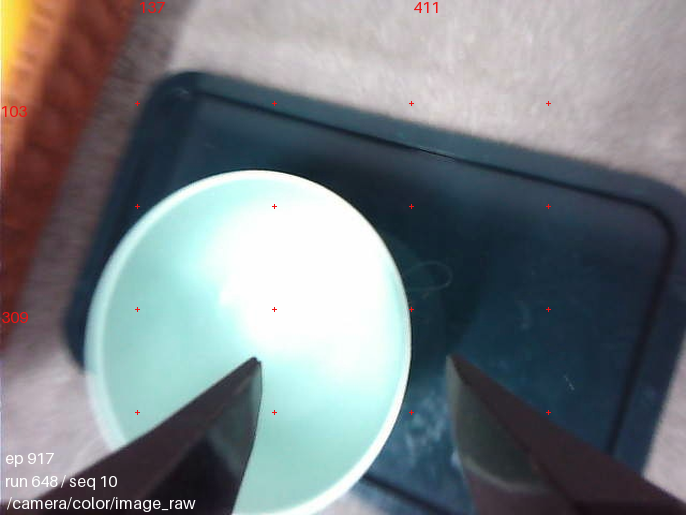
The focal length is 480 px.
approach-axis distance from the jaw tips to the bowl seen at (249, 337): 9.0 centimetres
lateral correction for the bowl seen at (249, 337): left
